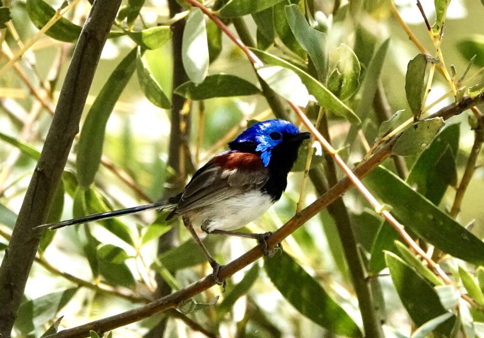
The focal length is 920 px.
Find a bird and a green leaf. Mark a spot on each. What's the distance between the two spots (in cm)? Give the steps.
Bird: pixel (229, 186), depth ≈ 44.2 cm
Green leaf: pixel (101, 120), depth ≈ 37.1 cm
Offset across the image ≈ 5.8 cm
Depth offset = 44.2 − 37.1 = 7.1 cm
Straight-line distance = √(offset across the image² + depth offset²) = √(5.8² + 7.1²) = 9.2 cm
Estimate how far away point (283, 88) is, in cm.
32.0
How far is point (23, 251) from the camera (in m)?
0.342
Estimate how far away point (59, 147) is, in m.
0.331
